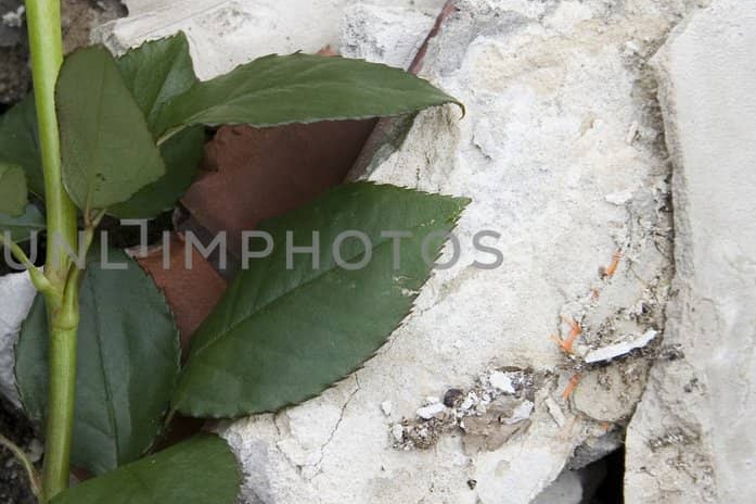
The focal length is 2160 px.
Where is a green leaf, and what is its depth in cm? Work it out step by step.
Position in the image: (303, 93)
Edges: (164, 111), (448, 93)
Size in pixels = √((448 - 164)² + (111 - 93)²) = 285 px
Physical size ≈ 5.3 cm
Distance = focal length · physical size / size in pixels = 2160 · 5.3 / 285 = 40.2 cm
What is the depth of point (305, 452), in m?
0.431
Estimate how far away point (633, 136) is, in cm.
44.6
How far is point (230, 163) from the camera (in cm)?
46.0
